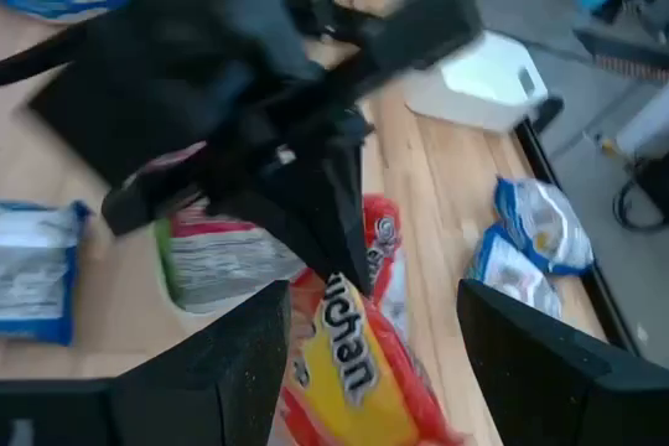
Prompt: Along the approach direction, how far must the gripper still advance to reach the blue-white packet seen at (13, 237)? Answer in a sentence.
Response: The axial distance from the jaws to the blue-white packet seen at (13, 237) is 16.2 centimeters.

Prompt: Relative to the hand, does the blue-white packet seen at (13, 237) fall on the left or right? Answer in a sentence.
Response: From the hand's current position, the blue-white packet seen at (13, 237) is to the left.

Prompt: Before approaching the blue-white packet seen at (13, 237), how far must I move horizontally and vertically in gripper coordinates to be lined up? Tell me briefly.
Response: The gripper should go 24.1 centimeters left and 5.1 centimeters down.

